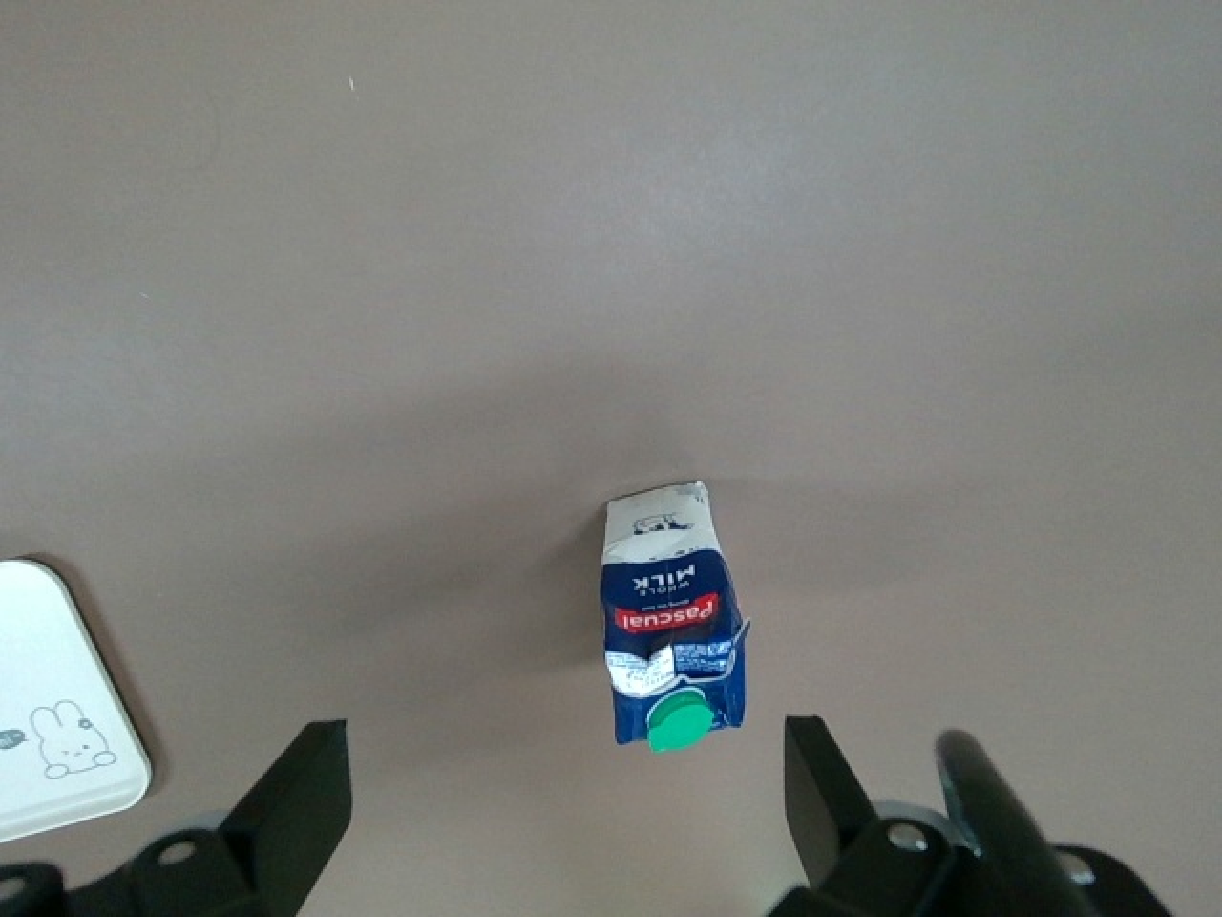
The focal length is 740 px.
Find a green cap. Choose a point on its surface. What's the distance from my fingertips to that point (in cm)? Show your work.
Where the fingertips would meet: pixel (566, 730), depth ≈ 16.4 cm
Green cap: pixel (680, 717), depth ≈ 36.5 cm
Forward = object depth - fingertip depth = 36.5 - 16.4 = 20.1 cm
Right of the fingertips ≈ 4.3 cm
Down from the fingertips ≈ 6.7 cm
Straight-line distance = √(forward² + right² + down²) = √(20.1² + 4.3² + 6.7²) = 21.6 cm
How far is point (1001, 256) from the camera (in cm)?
51.1
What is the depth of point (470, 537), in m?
0.56
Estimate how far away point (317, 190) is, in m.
0.49
